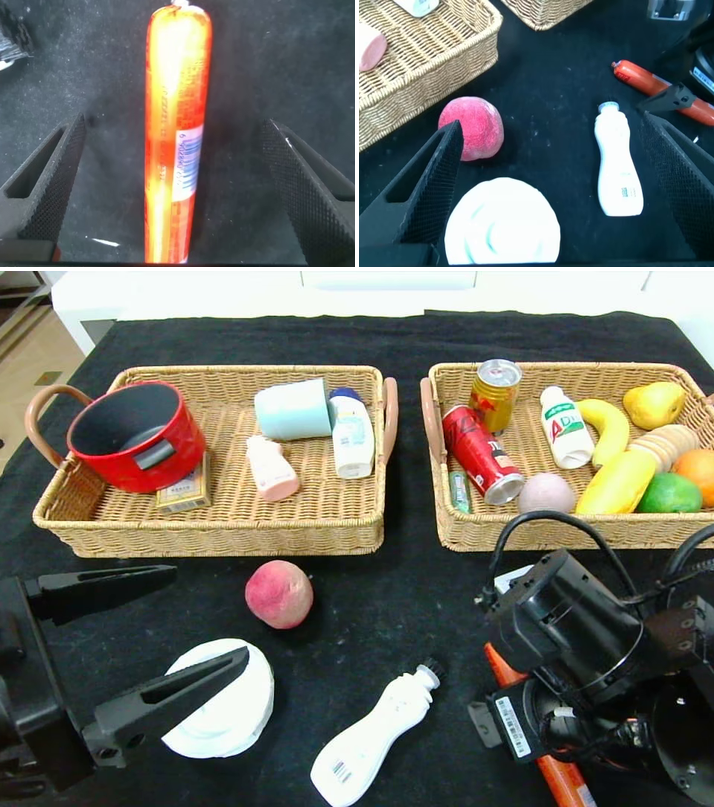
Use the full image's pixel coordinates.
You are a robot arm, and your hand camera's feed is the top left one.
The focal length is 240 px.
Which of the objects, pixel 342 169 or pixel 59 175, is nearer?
pixel 59 175

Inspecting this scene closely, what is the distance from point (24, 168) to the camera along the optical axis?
0.085m

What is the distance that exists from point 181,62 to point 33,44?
72mm

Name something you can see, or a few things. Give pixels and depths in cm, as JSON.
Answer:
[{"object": "sausage", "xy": [174, 133], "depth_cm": 10.8}]

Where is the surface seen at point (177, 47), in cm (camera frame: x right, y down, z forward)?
(0.0, -3.3, 9.3)

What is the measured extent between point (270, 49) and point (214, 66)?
1.11 inches

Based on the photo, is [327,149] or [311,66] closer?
[311,66]

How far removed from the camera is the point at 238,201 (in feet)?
0.527

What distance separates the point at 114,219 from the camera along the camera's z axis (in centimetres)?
15.7

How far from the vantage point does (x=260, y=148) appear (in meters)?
0.146

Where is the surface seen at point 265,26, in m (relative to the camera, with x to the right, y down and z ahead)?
(0.041, -0.050, 0.117)

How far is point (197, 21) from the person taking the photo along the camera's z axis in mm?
92

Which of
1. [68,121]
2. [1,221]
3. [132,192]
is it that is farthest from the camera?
[132,192]

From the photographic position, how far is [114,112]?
0.126 meters

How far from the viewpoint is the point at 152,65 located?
101 millimetres

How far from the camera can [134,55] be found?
11.5 cm

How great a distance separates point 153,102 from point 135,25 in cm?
3.7
